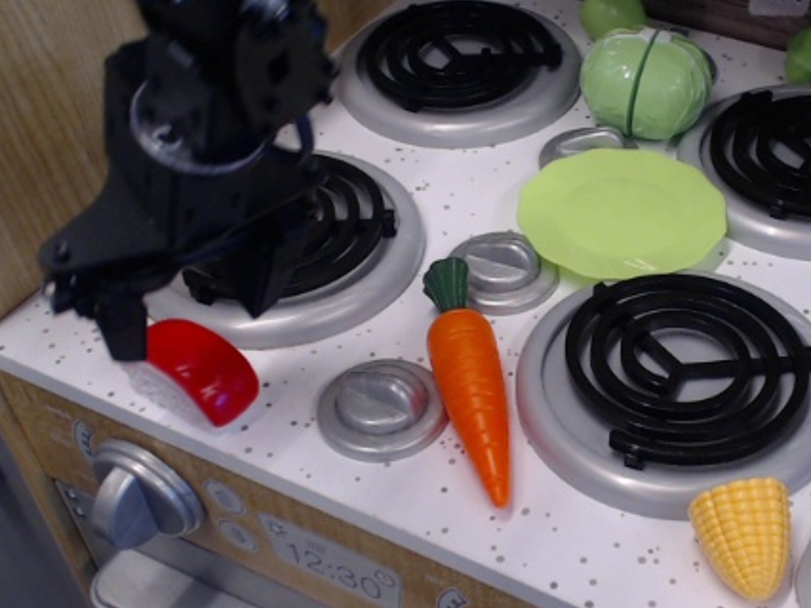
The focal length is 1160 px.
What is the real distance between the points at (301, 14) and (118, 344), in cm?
15.2
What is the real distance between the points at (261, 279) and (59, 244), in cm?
8.3
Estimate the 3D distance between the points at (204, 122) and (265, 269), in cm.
10.3
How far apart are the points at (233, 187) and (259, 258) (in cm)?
5.9
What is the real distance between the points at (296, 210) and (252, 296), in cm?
4.9
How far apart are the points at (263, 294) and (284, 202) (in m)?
0.043
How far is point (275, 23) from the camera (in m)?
0.304
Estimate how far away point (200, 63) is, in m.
0.320
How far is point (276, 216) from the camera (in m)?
0.415
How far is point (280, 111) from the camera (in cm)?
34.1
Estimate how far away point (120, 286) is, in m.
0.381
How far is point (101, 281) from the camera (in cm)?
37.9
